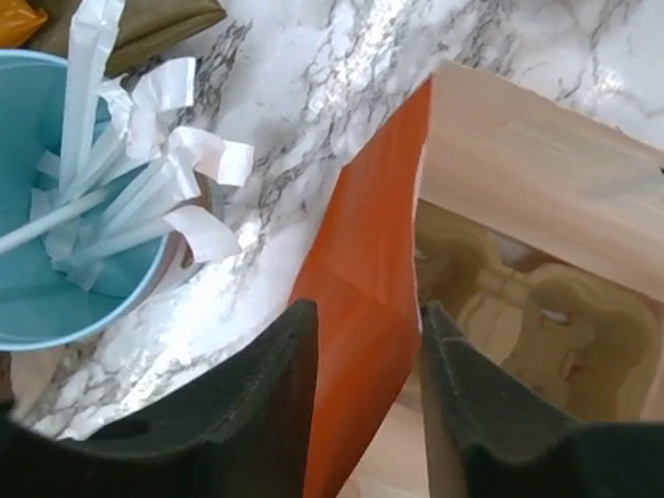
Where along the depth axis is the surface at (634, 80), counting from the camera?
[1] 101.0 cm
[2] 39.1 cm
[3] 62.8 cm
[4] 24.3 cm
2
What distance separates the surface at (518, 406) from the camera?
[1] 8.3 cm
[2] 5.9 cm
1
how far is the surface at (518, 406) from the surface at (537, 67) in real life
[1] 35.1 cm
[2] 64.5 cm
1
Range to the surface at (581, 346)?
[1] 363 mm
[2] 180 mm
1
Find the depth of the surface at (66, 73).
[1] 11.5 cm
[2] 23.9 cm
2
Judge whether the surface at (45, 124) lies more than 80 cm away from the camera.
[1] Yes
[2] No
2
